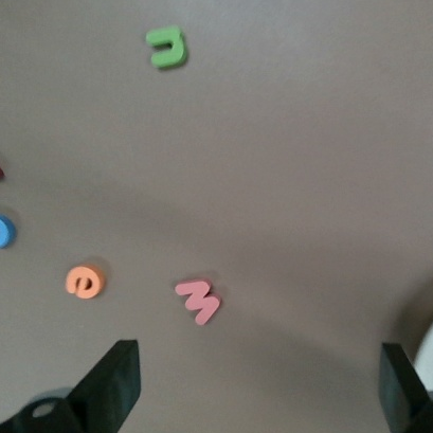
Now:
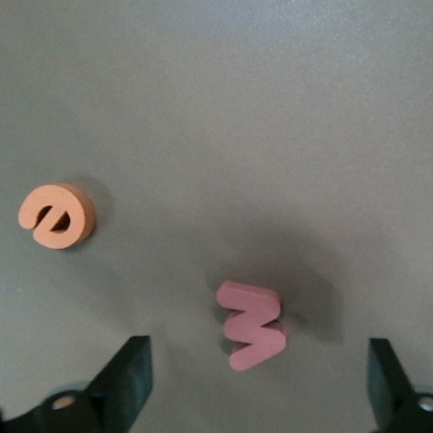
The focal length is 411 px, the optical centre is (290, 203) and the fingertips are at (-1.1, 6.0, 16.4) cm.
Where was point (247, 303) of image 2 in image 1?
[191, 289]
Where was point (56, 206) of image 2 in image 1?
[83, 277]
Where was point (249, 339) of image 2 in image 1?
[199, 306]
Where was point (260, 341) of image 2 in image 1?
[206, 305]
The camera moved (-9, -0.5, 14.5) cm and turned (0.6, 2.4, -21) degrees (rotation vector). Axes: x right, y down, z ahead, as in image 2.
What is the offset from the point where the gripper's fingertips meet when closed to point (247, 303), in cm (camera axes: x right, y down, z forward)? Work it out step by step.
In image 1: (191, 289)
Lens distortion: small
With the camera's turn undone = (191, 289) rotated by (-0.6, -2.4, 21) degrees = (147, 250)
Shift in x = 147 - 247 = -100 px
Pixels from centre = 147 - 290 = -143 px
Depth = (focal length * move right - pixels from centre * move ahead) / shift = (411 * (-9) - (-143) * 14.5) / (-100) = (-3699 - (-2073.5)) / (-100) = -1625.5 / (-100) = 16.3 cm
Right of the camera = (x - centre x) * depth / focal length = (247 - 290) * 16.3 / 411 = -1.7 cm
Down from the camera = (y - centre y) * depth / focal length = (303 - 203) * 16.3 / 411 = 4.0 cm
From the fingertips = (right, down, depth) - fingertips = (-1.7, 4.0, 16.3) - (-1.1, 6.0, 16.4) = (-0.6, -2.0, -0.1) cm
Would closing now pinch that exact spot? no
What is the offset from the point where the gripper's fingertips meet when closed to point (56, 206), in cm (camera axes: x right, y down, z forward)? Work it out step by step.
In image 1: (83, 277)
Lens distortion: small
With the camera's turn undone = (83, 277) rotated by (-0.6, -2.4, 21) degrees = (47, 199)
Shift in x = 47 - 56 = -9 px, too small to triangulate
Depth by eye: about 15.8 cm
Right of the camera = (x - centre x) * depth / focal length = (56 - 290) * 15.8 / 411 = -9.0 cm
Down from the camera = (y - centre y) * depth / focal length = (206 - 203) * 15.8 / 411 = 0.1 cm
From the fingertips = (right, down, depth) - fingertips = (-9.0, 0.1, 15.8) - (-1.1, 6.0, 16.4) = (-7.9, -5.9, -0.6) cm
Would closing now pinch that exact spot? no
